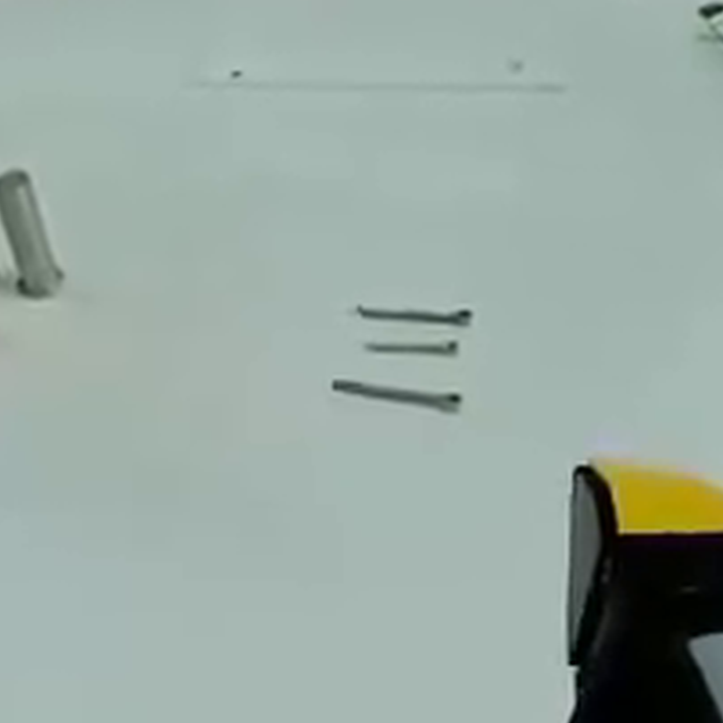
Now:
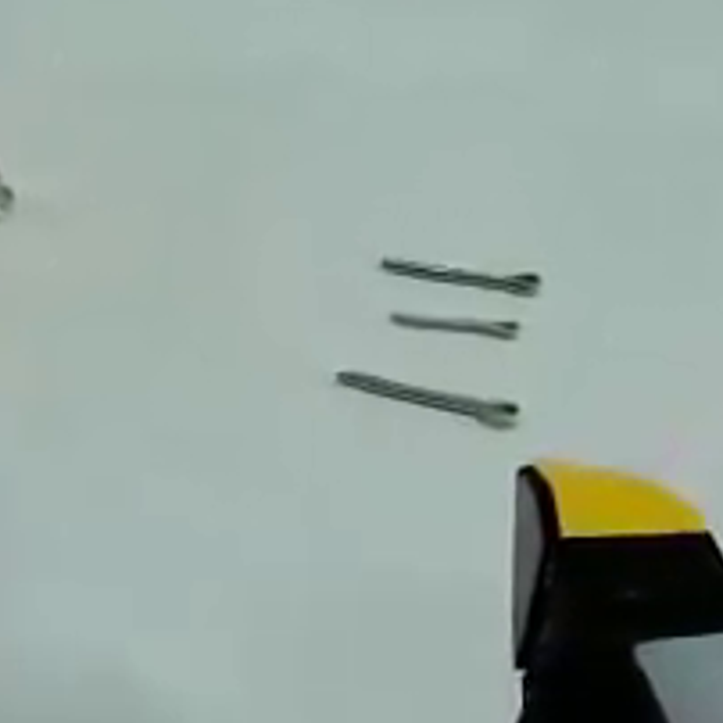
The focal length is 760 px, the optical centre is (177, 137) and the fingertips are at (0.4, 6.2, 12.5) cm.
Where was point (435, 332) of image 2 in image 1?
[397, 353]
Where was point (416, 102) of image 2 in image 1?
[369, 197]
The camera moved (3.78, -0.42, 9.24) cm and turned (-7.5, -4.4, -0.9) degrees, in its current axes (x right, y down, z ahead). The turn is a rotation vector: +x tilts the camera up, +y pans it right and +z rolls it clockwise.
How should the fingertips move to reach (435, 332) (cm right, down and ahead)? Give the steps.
Same point in image 1: (397, 353)
Lens distortion: too large to triangulate
Estimated depth ≈ 21.3 cm
Right of the camera ≈ 7.7 cm
Down from the camera ≈ 5.8 cm
Offset = (right, down, depth) − fingertips = (7.7, 5.8, 21.3) − (0.4, 6.2, 12.5) = (7.3, -0.4, 8.8) cm
Between the fingers? no
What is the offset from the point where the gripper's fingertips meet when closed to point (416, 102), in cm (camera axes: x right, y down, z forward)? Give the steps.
Same point in image 1: (369, 197)
Lens distortion: too large to triangulate
Estimated depth ≈ 31.9 cm
Right of the camera ≈ 10.4 cm
Down from the camera ≈ -1.6 cm
Offset = (right, down, depth) − fingertips = (10.4, -1.6, 31.9) − (0.4, 6.2, 12.5) = (10.0, -7.8, 19.4) cm
Between the fingers? no
